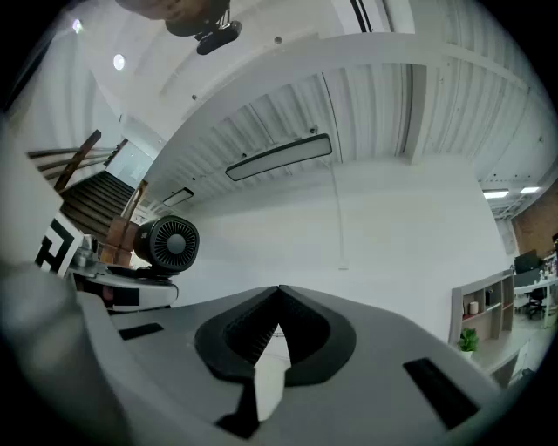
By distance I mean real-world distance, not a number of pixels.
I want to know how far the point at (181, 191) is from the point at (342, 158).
2.53 m
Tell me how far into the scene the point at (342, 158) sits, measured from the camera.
1.47 m
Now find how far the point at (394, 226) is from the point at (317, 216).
0.77 m
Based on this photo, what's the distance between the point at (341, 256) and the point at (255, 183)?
1.72 m
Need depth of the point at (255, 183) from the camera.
2.15 m
